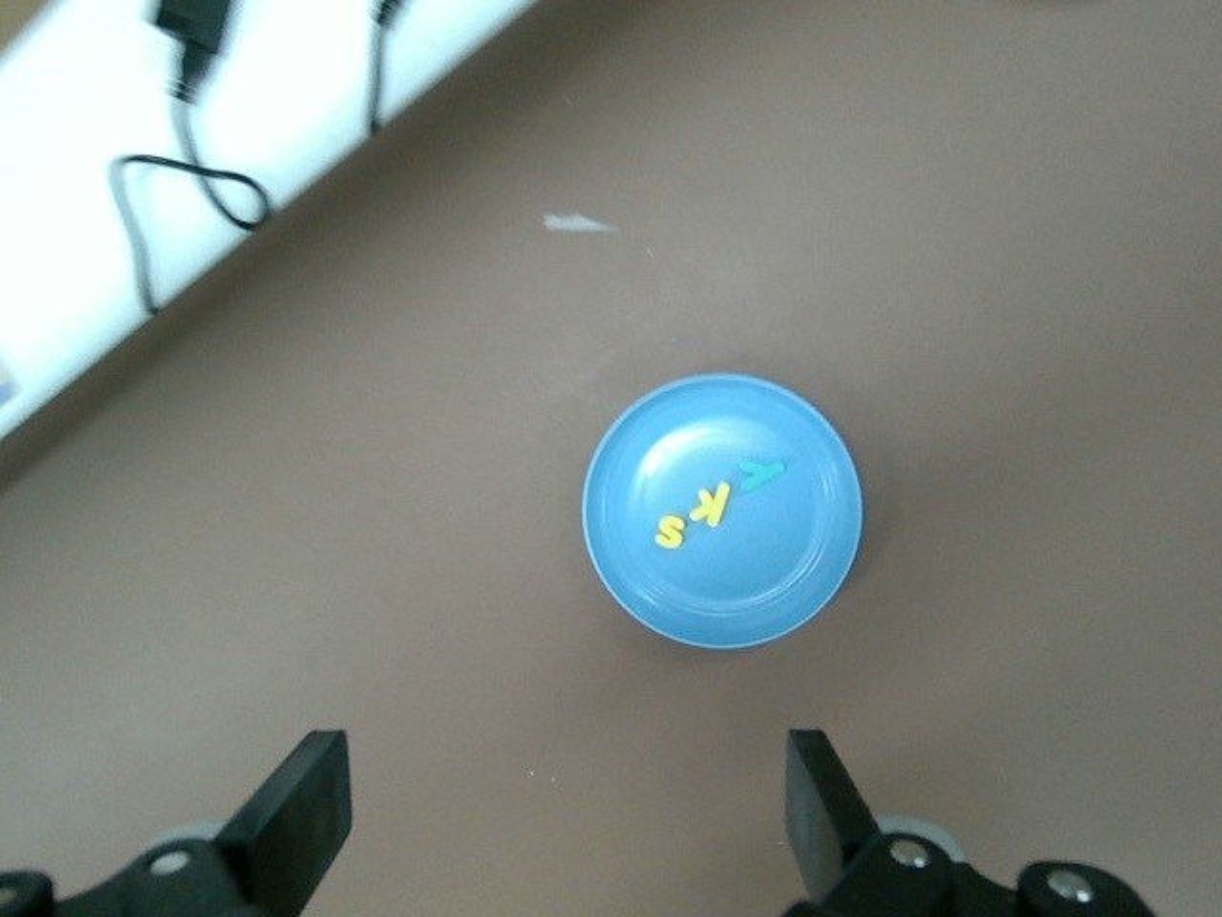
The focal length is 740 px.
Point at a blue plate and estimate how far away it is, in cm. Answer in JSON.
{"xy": [722, 488], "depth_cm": 53.9}
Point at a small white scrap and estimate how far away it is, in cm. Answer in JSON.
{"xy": [554, 220], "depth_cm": 54.5}
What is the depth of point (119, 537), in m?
0.618
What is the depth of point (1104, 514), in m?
0.514
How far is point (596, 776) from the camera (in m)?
0.582
